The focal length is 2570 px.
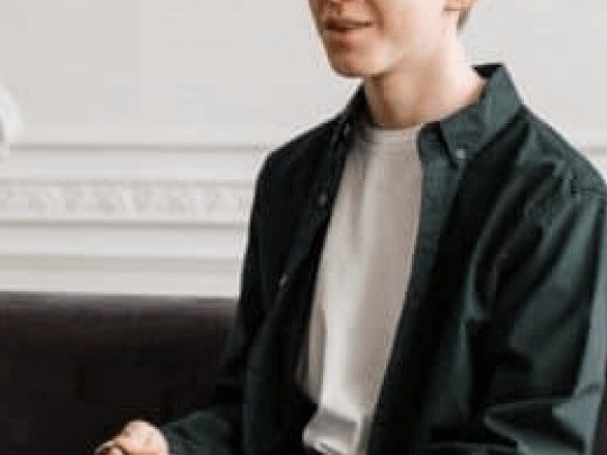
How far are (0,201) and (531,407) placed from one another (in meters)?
2.07

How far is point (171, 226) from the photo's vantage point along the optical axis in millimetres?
4556

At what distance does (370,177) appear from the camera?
9.82 ft

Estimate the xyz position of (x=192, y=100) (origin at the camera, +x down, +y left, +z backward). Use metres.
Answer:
(-0.23, 0.20, -4.55)

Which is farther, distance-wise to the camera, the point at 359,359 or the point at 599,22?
the point at 599,22

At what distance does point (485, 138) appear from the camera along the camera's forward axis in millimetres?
2897

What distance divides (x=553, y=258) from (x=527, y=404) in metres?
0.16

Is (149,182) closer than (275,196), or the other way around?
(275,196)

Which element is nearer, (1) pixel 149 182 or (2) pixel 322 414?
(2) pixel 322 414

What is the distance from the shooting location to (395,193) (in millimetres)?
2968

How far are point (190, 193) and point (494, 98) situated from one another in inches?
66.0

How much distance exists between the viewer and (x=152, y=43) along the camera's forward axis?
15.0 feet

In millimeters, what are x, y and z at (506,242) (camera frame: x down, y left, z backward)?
(17, -220, -2815)

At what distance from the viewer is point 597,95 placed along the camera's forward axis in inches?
172

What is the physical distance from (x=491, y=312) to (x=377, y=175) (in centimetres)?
26

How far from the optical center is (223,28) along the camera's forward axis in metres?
4.52

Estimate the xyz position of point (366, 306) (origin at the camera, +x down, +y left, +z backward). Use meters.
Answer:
(0.09, -0.07, -2.93)

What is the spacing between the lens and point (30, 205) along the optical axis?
461 centimetres

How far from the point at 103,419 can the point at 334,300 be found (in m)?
0.38

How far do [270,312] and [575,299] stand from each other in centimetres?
38

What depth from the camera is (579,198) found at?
2820 mm
